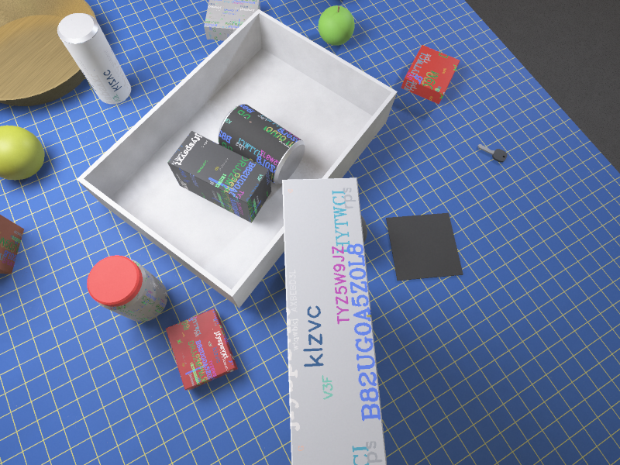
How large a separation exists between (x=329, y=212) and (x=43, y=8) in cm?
73.8

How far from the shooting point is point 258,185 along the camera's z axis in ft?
1.82

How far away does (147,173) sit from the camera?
630 mm

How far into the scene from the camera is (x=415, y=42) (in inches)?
29.53

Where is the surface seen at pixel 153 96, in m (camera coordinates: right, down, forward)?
(-0.256, -0.223, 0.683)

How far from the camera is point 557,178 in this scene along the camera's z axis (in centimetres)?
66.4

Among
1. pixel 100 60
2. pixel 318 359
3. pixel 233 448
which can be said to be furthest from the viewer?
pixel 100 60

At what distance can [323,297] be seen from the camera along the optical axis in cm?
27.5

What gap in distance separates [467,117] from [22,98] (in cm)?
69.5

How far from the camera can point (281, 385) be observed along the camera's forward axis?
21.12 inches

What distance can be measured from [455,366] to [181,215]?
0.43 metres

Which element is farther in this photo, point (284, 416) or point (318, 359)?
point (284, 416)

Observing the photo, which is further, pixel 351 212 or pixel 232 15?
pixel 232 15

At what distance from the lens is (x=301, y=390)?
254 mm

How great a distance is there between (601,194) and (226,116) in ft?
1.94

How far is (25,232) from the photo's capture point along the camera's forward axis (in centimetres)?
59.2

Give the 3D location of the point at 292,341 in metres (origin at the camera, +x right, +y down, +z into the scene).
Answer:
(-0.011, 0.069, 0.264)

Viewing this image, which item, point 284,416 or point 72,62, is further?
point 72,62

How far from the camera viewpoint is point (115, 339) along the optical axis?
0.55 metres

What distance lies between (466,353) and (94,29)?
0.66 meters

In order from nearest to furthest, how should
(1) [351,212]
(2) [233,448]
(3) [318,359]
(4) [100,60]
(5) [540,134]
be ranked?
1. (3) [318,359]
2. (1) [351,212]
3. (2) [233,448]
4. (4) [100,60]
5. (5) [540,134]

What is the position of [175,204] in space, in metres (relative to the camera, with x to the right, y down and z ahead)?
(-0.198, -0.042, 0.615)

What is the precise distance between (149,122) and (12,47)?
331 millimetres
